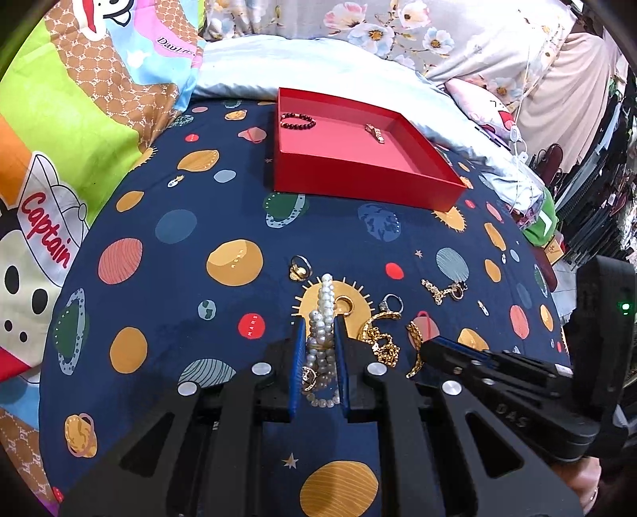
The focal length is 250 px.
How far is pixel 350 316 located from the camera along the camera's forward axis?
18.9cm

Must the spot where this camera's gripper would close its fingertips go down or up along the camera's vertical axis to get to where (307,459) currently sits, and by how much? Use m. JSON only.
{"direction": "down", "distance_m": 0.095}

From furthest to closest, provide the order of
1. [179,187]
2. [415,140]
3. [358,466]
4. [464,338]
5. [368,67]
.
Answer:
[368,67], [415,140], [179,187], [464,338], [358,466]

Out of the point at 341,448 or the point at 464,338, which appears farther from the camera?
the point at 464,338

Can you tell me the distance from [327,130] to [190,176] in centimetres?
23.9

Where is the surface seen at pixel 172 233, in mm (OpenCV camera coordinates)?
(-130, -22, 189)

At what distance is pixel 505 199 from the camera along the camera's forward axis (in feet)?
1.87

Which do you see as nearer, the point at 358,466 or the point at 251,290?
the point at 358,466

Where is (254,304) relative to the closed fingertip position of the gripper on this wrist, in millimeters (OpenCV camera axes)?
(-47, -1, 44)

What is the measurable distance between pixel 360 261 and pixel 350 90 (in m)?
0.45

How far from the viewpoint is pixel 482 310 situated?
8.93 inches

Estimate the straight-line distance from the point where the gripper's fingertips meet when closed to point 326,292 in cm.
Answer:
1.7

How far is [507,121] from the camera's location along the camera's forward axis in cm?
78.1

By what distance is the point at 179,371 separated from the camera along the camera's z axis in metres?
0.13

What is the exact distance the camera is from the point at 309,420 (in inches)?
5.33

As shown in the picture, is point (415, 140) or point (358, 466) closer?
point (358, 466)

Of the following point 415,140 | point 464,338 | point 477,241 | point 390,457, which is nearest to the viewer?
point 390,457

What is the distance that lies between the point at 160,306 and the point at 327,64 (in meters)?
0.83

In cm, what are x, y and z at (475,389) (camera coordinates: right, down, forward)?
(8.7, 7.2, 10.1)

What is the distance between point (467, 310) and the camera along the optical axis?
22.2cm

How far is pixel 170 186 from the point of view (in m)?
0.22

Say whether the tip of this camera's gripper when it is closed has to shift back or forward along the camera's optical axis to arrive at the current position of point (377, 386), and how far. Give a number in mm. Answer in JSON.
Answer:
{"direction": "back", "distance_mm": 62}

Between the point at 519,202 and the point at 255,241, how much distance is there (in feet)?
2.69

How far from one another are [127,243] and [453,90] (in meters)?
1.41

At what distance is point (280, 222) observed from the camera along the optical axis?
0.23 meters

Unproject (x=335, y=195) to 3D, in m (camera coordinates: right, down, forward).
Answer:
(0.018, -0.069, 0.261)

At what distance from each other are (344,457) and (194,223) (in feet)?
0.74
